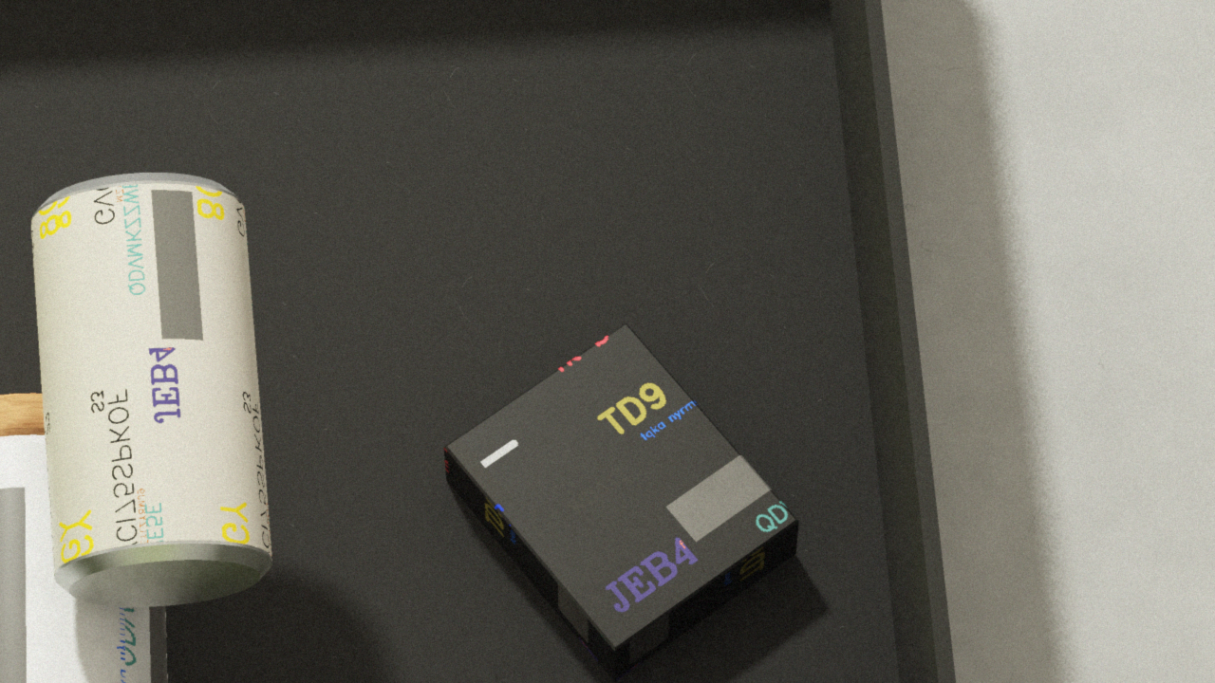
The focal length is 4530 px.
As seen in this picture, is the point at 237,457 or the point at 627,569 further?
the point at 627,569

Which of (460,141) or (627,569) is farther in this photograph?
(460,141)

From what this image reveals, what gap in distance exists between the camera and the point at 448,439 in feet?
4.96

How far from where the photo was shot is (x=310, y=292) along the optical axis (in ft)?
5.04

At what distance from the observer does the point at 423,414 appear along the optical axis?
4.969 ft

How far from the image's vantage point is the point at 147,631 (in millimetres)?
1411

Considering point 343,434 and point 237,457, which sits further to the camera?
point 343,434

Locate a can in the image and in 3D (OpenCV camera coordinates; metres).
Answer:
[150, 391], at (-0.137, 0.015, 1.358)

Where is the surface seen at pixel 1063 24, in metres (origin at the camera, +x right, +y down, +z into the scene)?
(0.160, -0.111, 1.588)

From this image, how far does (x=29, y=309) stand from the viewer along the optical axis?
1.53 metres

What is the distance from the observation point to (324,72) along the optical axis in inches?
62.03

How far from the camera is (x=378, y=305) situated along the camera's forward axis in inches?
60.37

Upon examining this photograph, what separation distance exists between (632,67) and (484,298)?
0.10 m

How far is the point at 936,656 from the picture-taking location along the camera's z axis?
1.35 m

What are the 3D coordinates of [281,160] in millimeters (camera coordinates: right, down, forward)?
(-112, -62, 1559)

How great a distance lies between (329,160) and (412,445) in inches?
4.46

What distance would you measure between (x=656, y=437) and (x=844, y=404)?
0.07 metres

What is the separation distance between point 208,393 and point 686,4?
300 mm
